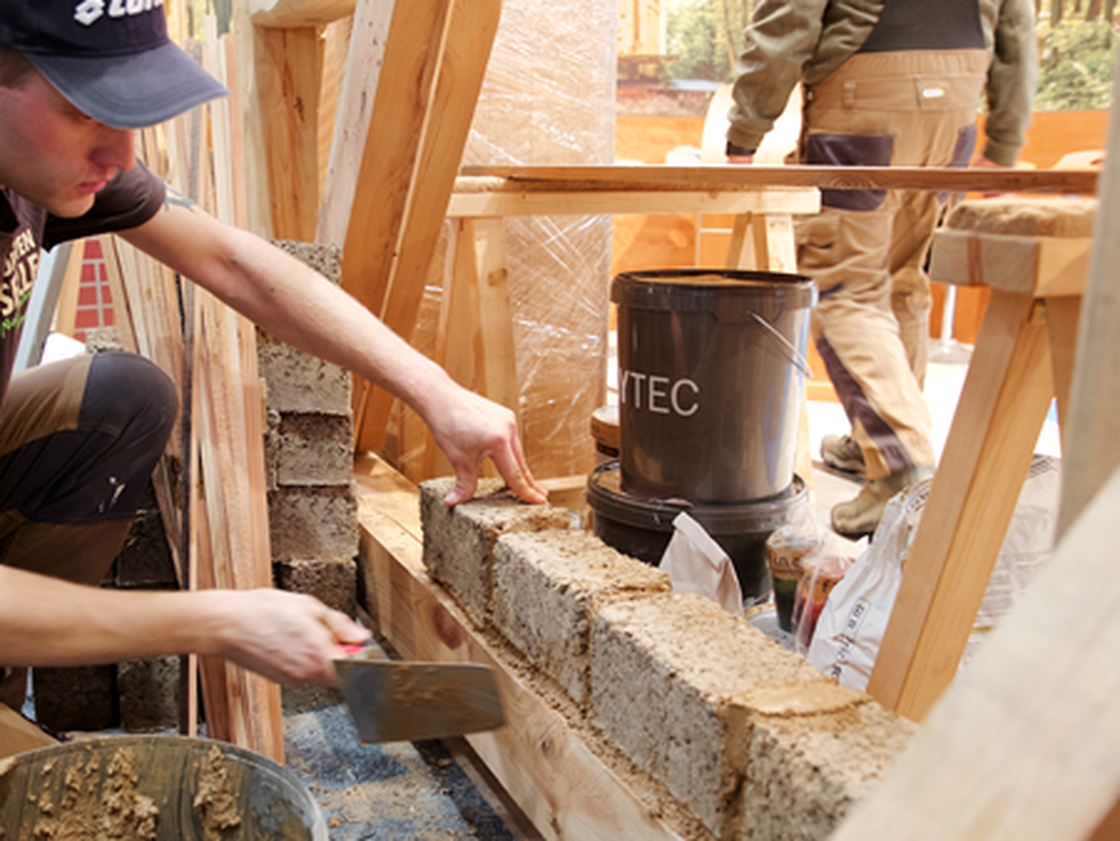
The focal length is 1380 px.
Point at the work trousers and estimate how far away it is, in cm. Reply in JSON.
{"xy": [884, 237], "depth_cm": 262.6}
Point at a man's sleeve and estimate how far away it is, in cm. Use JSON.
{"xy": [1011, 58], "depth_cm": 274.1}
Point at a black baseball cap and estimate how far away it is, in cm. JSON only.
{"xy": [65, 3], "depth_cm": 116.5}
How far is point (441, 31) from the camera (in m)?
1.884
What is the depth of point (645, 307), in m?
1.997
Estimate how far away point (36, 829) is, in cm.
129.6
